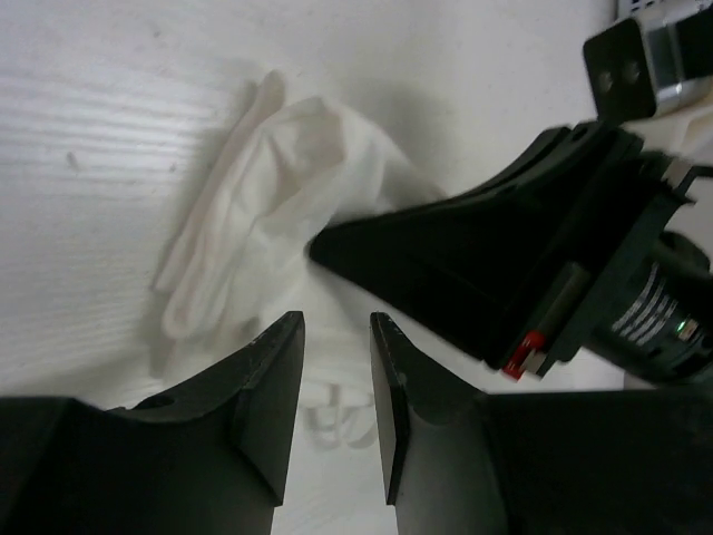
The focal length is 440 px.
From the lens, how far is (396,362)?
0.315ft

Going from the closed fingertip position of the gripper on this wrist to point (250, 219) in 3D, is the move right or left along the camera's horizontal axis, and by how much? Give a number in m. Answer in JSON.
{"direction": "left", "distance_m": 0.033}

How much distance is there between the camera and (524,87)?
0.329 m

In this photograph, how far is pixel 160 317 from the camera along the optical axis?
0.149 meters

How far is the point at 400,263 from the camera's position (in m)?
0.178

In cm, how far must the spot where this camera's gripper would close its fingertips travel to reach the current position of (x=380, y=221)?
5.1

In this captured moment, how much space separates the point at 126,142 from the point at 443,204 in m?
0.116

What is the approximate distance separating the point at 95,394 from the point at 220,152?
92mm

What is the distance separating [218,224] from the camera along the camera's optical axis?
156 millimetres

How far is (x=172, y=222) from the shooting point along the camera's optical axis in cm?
14.9

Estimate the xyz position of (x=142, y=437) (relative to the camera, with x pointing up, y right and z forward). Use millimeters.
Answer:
(-17, -21, 44)

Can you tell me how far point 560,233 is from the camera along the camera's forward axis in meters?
0.157

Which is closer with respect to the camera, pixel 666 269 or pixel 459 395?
pixel 459 395

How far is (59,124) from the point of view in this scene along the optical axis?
0.124 metres

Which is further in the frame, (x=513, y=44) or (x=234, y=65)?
(x=513, y=44)

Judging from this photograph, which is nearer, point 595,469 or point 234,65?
point 595,469

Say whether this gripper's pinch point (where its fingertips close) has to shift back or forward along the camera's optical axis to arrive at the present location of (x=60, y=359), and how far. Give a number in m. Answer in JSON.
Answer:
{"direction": "back", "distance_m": 0.020}

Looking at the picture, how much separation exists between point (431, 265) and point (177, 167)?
101 mm

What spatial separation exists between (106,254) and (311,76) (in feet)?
0.365

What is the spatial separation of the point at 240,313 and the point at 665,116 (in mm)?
186

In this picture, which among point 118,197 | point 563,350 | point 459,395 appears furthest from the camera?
point 563,350

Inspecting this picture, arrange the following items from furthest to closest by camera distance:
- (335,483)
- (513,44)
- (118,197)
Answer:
1. (513,44)
2. (335,483)
3. (118,197)

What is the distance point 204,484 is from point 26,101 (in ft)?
0.386

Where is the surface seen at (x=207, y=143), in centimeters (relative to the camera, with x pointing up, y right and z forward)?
(4.7, -5.1, 15.6)

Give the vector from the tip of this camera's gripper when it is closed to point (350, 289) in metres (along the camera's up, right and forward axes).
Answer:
(0.009, 0.006, 0.059)

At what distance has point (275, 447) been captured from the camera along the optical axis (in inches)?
4.19

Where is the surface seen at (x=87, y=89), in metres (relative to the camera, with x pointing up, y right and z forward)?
(0.055, -0.078, 0.128)
